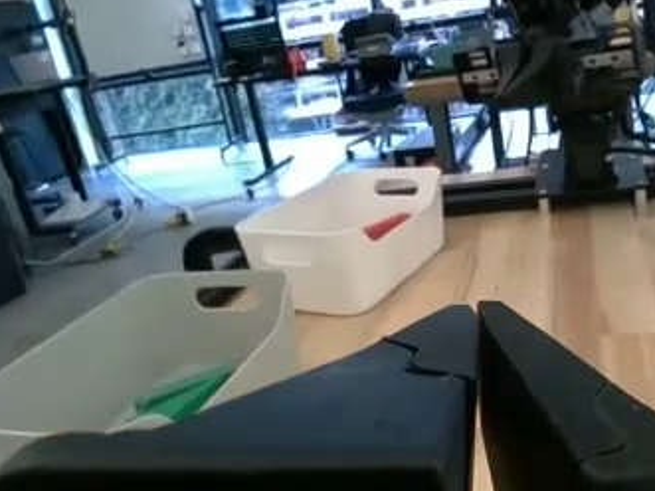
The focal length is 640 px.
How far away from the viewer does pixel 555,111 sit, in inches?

Approximately 27.4 inches.

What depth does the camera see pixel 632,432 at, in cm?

Its depth is about 6.0 centimetres.

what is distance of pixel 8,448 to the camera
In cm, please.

It's roughly 35.6 centimetres from the lens.

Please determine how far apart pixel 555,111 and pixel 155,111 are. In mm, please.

About 4562 millimetres apart.

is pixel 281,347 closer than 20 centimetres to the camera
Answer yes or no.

No

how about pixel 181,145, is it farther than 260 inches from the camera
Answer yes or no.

No

